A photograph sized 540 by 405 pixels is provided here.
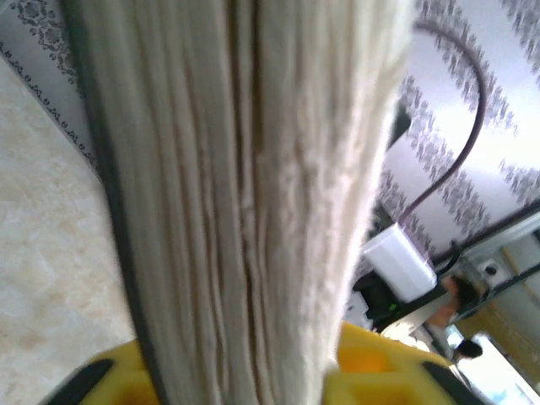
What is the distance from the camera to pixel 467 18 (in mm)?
631

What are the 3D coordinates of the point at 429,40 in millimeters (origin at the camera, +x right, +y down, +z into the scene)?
(326, -325, 647)

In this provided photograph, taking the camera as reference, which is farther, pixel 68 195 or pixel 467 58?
pixel 467 58

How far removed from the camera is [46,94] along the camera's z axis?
0.73 m

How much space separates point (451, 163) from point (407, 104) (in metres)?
0.16

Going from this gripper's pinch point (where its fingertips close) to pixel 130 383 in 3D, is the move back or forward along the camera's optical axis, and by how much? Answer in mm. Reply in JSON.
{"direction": "back", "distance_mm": 34}

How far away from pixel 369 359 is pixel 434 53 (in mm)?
740

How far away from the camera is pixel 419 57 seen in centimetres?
65.7

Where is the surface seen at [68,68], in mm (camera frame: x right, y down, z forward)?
(-425, -296, 713)

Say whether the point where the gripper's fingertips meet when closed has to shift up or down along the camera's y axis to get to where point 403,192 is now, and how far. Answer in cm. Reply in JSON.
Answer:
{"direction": "up", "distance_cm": 6.2}

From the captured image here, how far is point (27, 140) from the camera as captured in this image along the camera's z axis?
0.56 metres

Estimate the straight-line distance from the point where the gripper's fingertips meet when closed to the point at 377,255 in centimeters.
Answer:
31.7

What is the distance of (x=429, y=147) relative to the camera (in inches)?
27.69

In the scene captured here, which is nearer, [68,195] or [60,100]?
[68,195]

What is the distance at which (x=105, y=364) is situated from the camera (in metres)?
0.06

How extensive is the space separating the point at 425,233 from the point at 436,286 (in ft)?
1.10

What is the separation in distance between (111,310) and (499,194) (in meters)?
0.80

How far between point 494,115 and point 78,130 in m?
0.90

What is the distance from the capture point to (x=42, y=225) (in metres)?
0.49

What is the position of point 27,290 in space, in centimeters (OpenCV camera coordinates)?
(-29.7, 10.7, 41.2)

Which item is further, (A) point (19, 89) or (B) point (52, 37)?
(B) point (52, 37)

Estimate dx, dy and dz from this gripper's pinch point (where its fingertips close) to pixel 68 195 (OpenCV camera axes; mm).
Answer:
(-342, -52, 481)

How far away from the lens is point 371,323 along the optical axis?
47.7 centimetres

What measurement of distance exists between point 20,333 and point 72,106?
0.53 metres

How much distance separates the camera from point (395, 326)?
0.46 m

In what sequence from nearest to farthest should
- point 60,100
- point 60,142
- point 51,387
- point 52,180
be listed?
1. point 51,387
2. point 52,180
3. point 60,142
4. point 60,100

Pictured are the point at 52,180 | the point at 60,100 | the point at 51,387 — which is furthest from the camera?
the point at 60,100
